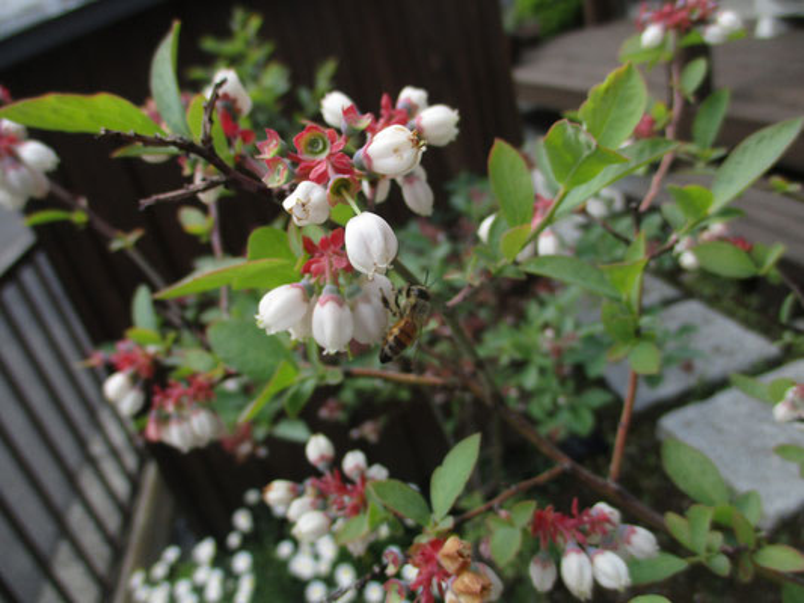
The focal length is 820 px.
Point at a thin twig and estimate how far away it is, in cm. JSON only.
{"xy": [513, 492], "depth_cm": 17.4}
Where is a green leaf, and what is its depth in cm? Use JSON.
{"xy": [234, 278], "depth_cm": 13.5}
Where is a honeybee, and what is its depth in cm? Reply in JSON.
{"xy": [406, 321], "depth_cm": 14.7}
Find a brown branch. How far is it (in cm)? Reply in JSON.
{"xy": [623, 427], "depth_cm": 20.2}
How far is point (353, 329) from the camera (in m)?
0.13
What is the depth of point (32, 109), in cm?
13.4
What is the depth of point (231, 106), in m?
0.17
